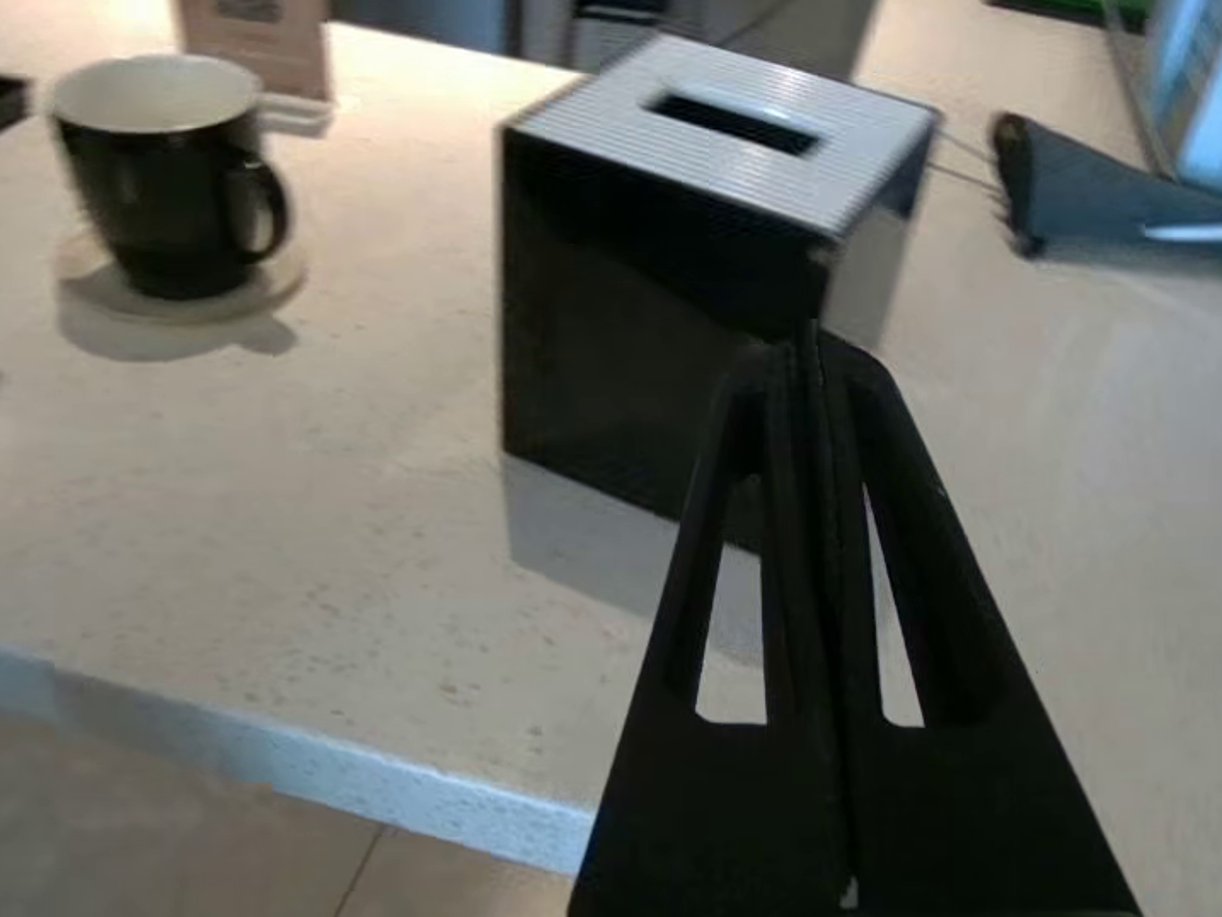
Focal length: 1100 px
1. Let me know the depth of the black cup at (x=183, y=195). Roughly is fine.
500 millimeters.
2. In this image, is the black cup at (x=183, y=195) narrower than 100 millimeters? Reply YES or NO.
YES.
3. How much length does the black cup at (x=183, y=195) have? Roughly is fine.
118 millimeters.
